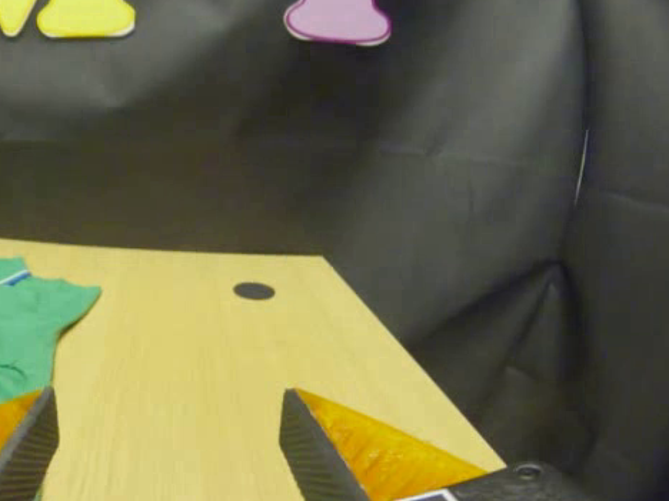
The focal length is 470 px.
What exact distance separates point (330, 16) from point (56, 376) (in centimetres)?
59.2

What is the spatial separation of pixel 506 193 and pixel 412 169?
172 mm

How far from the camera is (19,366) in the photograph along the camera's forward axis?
0.324 m

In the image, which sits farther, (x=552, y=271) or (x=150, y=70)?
(x=552, y=271)

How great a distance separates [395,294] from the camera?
743 mm

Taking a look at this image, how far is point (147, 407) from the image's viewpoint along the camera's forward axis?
33.7 cm

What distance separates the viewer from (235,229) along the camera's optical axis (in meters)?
0.692

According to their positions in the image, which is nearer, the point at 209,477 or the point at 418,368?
the point at 209,477

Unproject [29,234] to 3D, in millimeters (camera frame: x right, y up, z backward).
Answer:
(-468, 19, -598)

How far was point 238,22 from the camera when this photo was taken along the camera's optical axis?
0.542 meters

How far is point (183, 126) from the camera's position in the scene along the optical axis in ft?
1.925

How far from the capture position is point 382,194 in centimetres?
69.5

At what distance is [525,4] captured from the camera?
62.9 cm

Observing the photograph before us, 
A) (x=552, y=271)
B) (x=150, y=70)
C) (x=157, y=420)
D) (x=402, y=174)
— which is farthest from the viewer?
(x=552, y=271)

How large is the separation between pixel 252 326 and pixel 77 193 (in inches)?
13.85

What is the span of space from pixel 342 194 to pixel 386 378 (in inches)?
13.78

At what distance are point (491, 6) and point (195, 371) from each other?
723 millimetres

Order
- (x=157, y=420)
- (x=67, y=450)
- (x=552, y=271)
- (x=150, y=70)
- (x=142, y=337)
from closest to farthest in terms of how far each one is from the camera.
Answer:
(x=67, y=450), (x=157, y=420), (x=142, y=337), (x=150, y=70), (x=552, y=271)

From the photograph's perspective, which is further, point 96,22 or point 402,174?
point 402,174

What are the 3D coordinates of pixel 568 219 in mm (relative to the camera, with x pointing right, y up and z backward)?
(425, 45, -738)

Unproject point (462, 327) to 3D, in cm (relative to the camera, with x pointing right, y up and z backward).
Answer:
(23.1, -15.2, -77.4)

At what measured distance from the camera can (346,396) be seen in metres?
0.406

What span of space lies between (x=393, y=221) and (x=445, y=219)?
85mm
